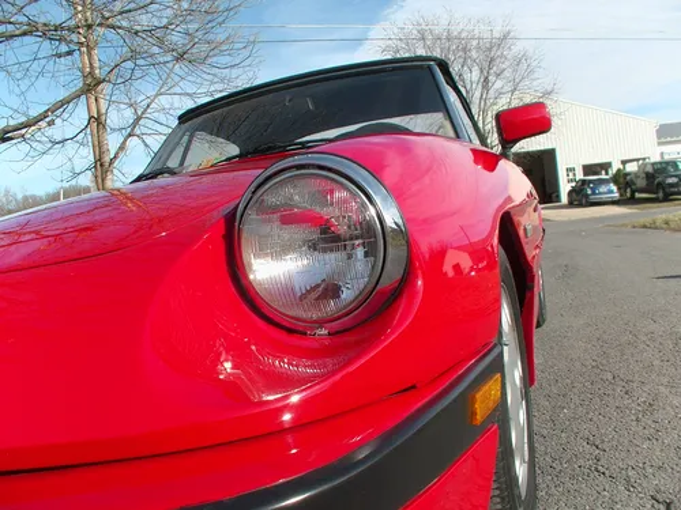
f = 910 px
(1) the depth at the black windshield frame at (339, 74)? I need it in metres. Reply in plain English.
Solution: The depth at the black windshield frame at (339, 74) is 3.64 metres.
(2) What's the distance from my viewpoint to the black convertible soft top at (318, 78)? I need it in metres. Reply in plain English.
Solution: As far as I can tell, the black convertible soft top at (318, 78) is 3.66 metres from the camera.
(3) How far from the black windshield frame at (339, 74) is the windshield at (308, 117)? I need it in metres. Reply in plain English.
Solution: The vector from the windshield at (308, 117) to the black windshield frame at (339, 74) has a length of 0.26 metres.
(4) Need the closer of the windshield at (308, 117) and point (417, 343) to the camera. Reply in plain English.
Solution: Out of the windshield at (308, 117) and point (417, 343), closest to the camera is point (417, 343).
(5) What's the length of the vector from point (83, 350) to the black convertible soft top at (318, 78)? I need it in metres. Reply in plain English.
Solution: The segment joining point (83, 350) and the black convertible soft top at (318, 78) has a length of 1.79 metres.
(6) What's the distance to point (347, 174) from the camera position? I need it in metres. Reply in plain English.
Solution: The depth at point (347, 174) is 2.33 metres.
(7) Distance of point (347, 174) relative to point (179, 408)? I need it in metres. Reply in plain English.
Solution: The distance separating point (179, 408) and point (347, 174) is roughly 0.72 metres.
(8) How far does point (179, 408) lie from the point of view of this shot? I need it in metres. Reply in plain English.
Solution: Seen from the camera, point (179, 408) lies at a depth of 2.18 metres.
